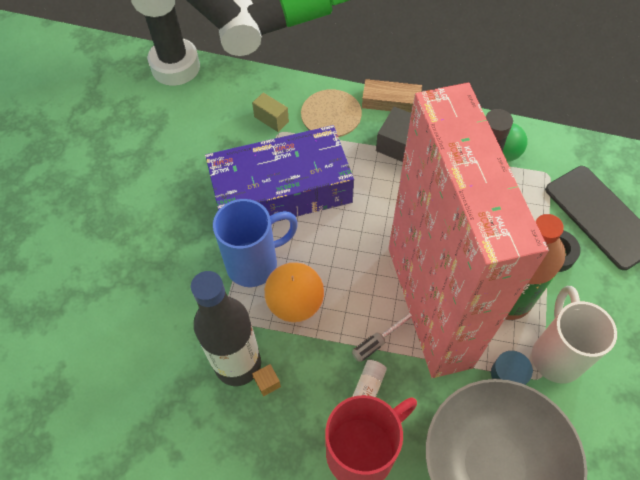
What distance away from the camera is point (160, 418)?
30.09 inches

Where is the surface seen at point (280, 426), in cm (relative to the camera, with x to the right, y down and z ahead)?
(-4.7, 22.4, 75.8)

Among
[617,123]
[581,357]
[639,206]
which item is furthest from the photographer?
[617,123]

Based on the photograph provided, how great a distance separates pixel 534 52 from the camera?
2.28 meters

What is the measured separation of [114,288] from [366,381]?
0.36 metres

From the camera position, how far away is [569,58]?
7.431 feet

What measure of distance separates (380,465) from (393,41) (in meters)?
1.88

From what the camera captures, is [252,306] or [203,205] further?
[203,205]

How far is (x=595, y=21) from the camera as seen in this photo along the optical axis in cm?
235.4

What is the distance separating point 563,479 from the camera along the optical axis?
2.302 feet

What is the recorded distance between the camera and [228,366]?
0.71 meters

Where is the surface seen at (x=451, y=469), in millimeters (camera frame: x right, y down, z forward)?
(151, 263, 723)

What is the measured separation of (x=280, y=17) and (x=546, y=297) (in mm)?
554

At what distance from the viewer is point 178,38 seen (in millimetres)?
972

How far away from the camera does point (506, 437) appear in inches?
29.30

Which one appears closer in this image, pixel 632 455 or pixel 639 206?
pixel 632 455

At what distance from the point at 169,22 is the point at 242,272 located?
15.97 inches
